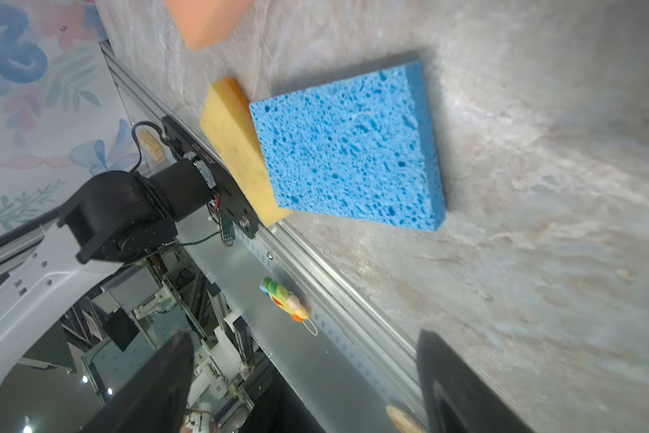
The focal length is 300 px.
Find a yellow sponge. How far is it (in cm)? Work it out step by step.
Position in the image: (228, 128)
Edges: (212, 84), (268, 225)
Size in the image = √((268 − 212)² + (225 − 84)²) = 152 px
Physical size ≈ 12.3 cm
Distance from the camera = focal length × physical size / size in the image = 300 × 12.3 / 152 = 24.3 cm
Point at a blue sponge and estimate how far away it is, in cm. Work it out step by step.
Position in the image: (346, 135)
Edges: (334, 82), (369, 220)
Size in the image = √((369 − 334)² + (220 − 82)²) = 142 px
Physical size ≈ 7.3 cm
Distance from the camera = focal length × physical size / size in the image = 300 × 7.3 / 142 = 15.4 cm
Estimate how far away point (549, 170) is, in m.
0.112
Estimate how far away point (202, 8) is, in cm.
17.3
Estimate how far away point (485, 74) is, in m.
0.112
